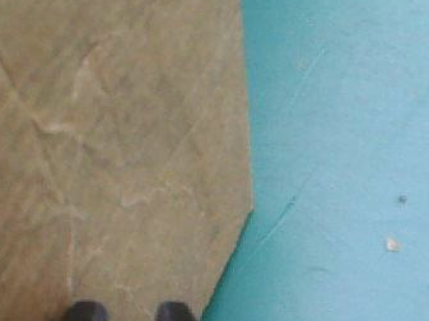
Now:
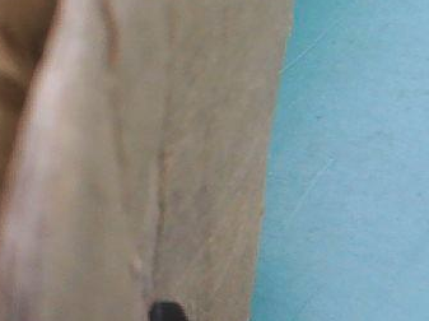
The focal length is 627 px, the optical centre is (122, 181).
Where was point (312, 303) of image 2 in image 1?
[314, 176]
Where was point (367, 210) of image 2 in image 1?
[359, 90]
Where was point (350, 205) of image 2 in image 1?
[344, 87]
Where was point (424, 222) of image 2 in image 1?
[412, 93]
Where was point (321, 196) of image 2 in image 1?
[317, 83]
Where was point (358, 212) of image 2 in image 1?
[351, 92]
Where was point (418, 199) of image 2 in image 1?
[405, 74]
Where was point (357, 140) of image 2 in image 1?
[346, 30]
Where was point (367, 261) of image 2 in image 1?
[362, 134]
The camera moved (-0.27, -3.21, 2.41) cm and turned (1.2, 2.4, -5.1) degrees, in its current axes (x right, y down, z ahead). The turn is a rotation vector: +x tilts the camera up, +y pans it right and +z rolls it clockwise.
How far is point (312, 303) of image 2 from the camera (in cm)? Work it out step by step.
Same point in image 1: (314, 176)
Lens distortion: small
Corrected for the turn = (314, 176) rotated by (-1.2, -2.4, 5.1) degrees = (285, 205)
Parallax in y = 205 - 303 = -98 px
Pixels from centre = 205 - 181 = 24 px
Depth = (focal length * move down - pixels from centre * move ahead) / parallax = (627 * (-3.21) - 24 * 2.41) / (-98) = (-2012.67 - 57.84) / (-98) = -2070.51 / (-98) = 21.1 cm
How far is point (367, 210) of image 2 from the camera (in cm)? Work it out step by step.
Same point in image 1: (359, 90)
Lens distortion: small
Corrected for the turn = (359, 90) rotated by (-1.2, -2.4, 5.1) degrees = (335, 124)
Parallax in y = 124 - 210 = -86 px
Pixels from centre = 124 - 181 = -57 px
Depth = (focal length * move down - pixels from centre * move ahead) / parallax = (627 * (-3.21) - (-57) * 2.41) / (-86) = (-2012.67 - (-137.37)) / (-86) = -1875.3 / (-86) = 21.8 cm
